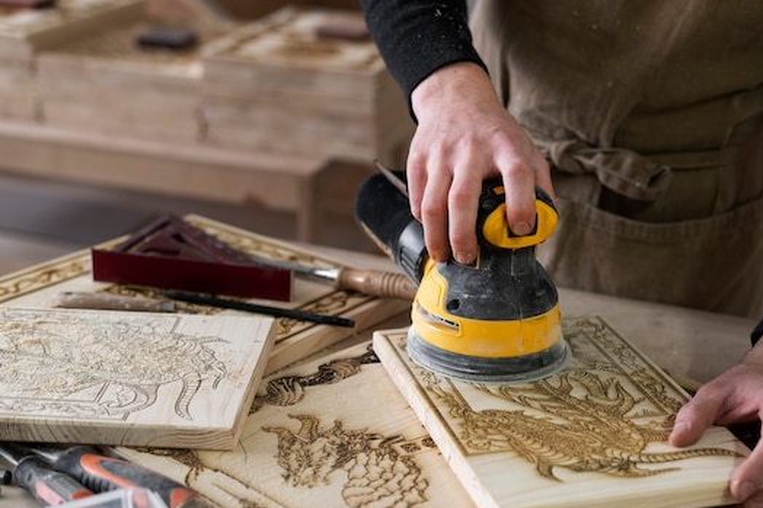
Estimate the distance between the camera and the light wooden plank at x=570, y=435. Answer in meters.
=> Approx. 1.22 m.
depth from camera for the orbital sander
Answer in meters.
=> Approx. 1.27 m.
